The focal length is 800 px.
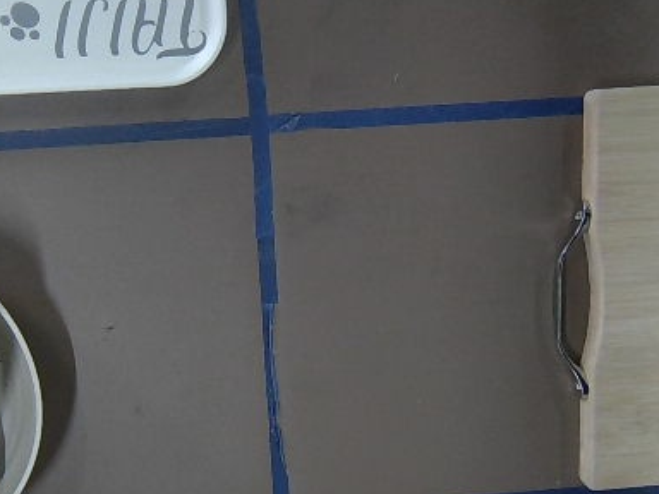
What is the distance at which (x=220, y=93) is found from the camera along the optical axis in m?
0.443

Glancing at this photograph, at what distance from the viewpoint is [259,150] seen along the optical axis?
449mm

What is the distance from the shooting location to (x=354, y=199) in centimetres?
45.7

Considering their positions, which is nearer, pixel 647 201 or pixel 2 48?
pixel 2 48

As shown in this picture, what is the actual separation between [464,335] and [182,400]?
17.1 cm

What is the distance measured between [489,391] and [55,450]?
262 millimetres

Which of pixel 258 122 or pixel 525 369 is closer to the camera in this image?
pixel 258 122

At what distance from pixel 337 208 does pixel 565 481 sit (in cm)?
22.3

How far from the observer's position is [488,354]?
0.477 meters

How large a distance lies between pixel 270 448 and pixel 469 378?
0.417 feet

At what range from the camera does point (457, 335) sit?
47.3 cm

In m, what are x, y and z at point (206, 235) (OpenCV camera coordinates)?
(-0.070, -0.006, 0.452)

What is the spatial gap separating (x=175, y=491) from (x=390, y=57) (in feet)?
0.926

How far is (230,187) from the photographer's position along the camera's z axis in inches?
17.71

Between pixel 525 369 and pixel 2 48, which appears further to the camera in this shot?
pixel 525 369

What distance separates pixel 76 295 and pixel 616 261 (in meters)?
0.308

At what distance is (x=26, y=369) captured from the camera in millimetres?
438

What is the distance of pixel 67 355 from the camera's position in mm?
456

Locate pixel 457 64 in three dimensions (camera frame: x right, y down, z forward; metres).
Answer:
(0.070, -0.101, 0.452)

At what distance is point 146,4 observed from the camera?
0.431 m

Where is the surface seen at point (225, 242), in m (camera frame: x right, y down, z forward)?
(-0.059, -0.002, 0.454)
